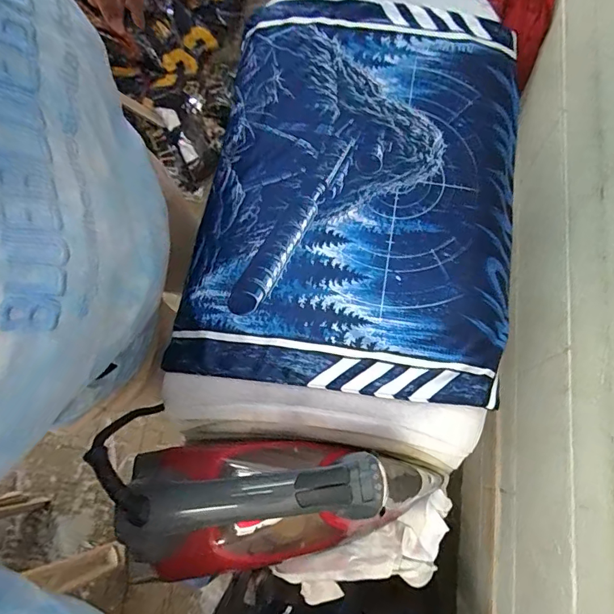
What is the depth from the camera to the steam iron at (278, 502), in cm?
36.6
